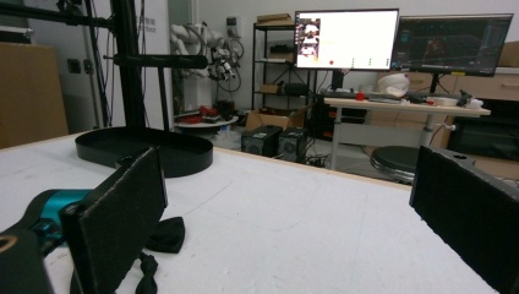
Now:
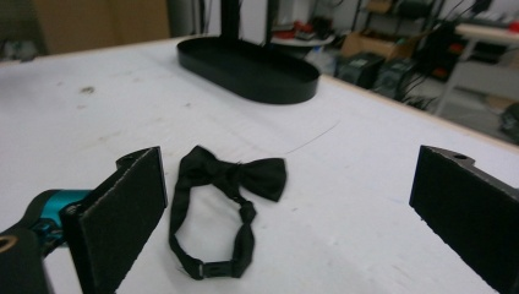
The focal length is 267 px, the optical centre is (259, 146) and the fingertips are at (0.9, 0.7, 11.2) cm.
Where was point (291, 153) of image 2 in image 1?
[190, 213]
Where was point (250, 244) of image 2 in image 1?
[152, 290]
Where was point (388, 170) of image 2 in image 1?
[271, 210]
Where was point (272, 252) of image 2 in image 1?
[173, 293]
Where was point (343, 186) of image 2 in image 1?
[234, 229]
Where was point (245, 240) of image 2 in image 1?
[146, 287]
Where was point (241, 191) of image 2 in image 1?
[144, 252]
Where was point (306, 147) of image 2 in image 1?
[203, 206]
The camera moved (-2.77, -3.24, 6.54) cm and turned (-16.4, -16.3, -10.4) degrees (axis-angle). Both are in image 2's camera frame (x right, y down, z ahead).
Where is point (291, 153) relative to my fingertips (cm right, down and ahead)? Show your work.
In image 1: (190, 213)
Lens distortion: small
Without the rotation = (190, 213) rotated by (16.4, 16.3, 10.4) degrees = (265, 128)
Shift in x = 265 - 291 = -26 px
Pixels from centre = 265 - 259 = 6 px
Depth = (focal length · move right - pixels from centre · move ahead) / shift = (267 · (-2.77) - 6 · 6.54) / (-26) = (-739.59 - 39.24) / (-26) = -778.83 / (-26) = 30.0 cm
Right of the camera = (x - centre x) · depth / focal length = (291 - 259) · 30.0 / 267 = 3.6 cm
Down from the camera = (y - centre y) · depth / focal length = (153 - 146) · 30.0 / 267 = 0.8 cm
Offset = (right, down, depth) - fingertips = (3.6, 0.8, 30.0) - (0.9, 0.7, 11.2) = (2.7, 0.1, 18.8) cm
Would the fingertips close on that exact spot? no
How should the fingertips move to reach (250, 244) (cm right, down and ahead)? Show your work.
In image 1: (152, 290)
Lens distortion: small
Without the rotation = (152, 290) rotated by (16.4, 16.3, 10.4) degrees = (225, 185)
Shift in y = 185 - 244 = -59 px
Pixels from centre = 185 - 146 = 39 px
Depth = (focal length · move down - pixels from centre · move ahead) / shift = (267 · (-3.24) - 39 · 6.54) / (-59) = (-865.08 - 255.06) / (-59) = -1120.14 / (-59) = 19.0 cm
Right of the camera = (x - centre x) · depth / focal length = (250 - 259) · 19.0 / 267 = -0.6 cm
Down from the camera = (y - centre y) · depth / focal length = (244 - 146) · 19.0 / 267 = 7.0 cm
Offset = (right, down, depth) - fingertips = (-0.6, 7.0, 19.0) - (0.9, 0.7, 11.2) = (-1.5, 6.3, 7.8) cm
Would the fingertips close on that exact spot? no
